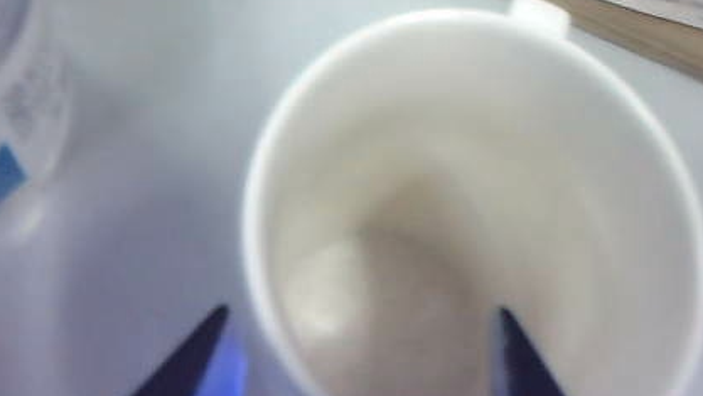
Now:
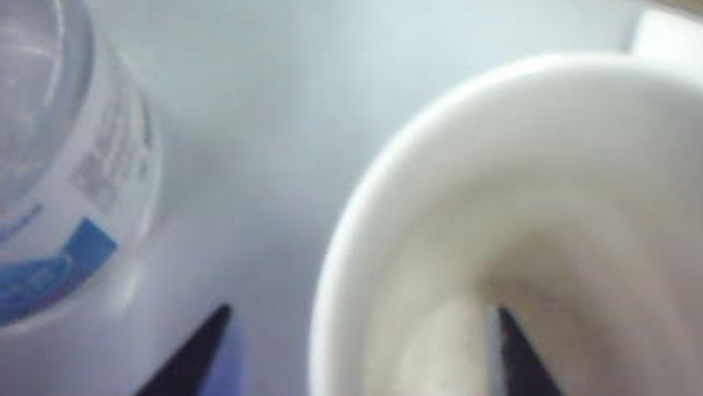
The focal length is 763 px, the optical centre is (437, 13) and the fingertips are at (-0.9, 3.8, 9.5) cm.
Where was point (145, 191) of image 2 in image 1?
[56, 131]
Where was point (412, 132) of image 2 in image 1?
[319, 67]
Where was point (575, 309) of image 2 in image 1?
[441, 254]
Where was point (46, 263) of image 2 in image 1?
out of view
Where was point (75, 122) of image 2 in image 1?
[11, 50]
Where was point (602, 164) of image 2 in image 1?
[475, 110]
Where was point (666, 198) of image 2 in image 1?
[523, 141]
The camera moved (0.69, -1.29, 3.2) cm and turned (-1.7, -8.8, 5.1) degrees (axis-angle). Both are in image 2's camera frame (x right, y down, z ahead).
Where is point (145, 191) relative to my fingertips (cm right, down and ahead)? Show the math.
Same point in image 1: (56, 131)
Lens distortion: small
Corrected for the turn = (56, 131) rotated by (1.7, 8.8, -5.1) degrees = (204, 128)
Parallax in y = 128 - 191 = -63 px
Pixels from centre = 128 - 13 = 115 px
Depth = (focal length × move down - pixels from centre × move ahead) / parallax = (763 × (-1.29) - 115 × 3.2) / (-63) = (-984.27 - 368) / (-63) = -1352.27 / (-63) = 21.5 cm
Right of the camera = (x - centre x) × depth / focal length = (145 - 437) × 21.5 / 763 = -8.2 cm
Down from the camera = (y - centre y) × depth / focal length = (191 - 13) × 21.5 / 763 = 5.0 cm
Offset = (right, down, depth) - fingertips = (-8.2, 5.0, 21.5) - (-0.9, 3.8, 9.5) = (-7.3, 1.2, 12.0) cm
Between the fingers? no
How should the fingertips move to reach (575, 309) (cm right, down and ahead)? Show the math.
Same point in image 1: (441, 254)
Lens distortion: small
Corrected for the turn = (441, 254) rotated by (1.7, 8.8, -5.1) degrees = (579, 226)
Parallax in y = 226 - 309 = -83 px
Pixels from centre = 226 - 13 = 213 px
Depth = (focal length × move down - pixels from centre × move ahead) / parallax = (763 × (-1.29) - 213 × 3.2) / (-83) = (-984.27 - 681.6) / (-83) = -1665.87 / (-83) = 20.1 cm
Right of the camera = (x - centre x) × depth / focal length = (575 - 437) × 20.1 / 763 = 3.6 cm
Down from the camera = (y - centre y) × depth / focal length = (309 - 13) × 20.1 / 763 = 7.8 cm
Offset = (right, down, depth) - fingertips = (3.6, 7.8, 20.1) - (-0.9, 3.8, 9.5) = (4.5, 4.0, 10.6) cm
Between the fingers? no
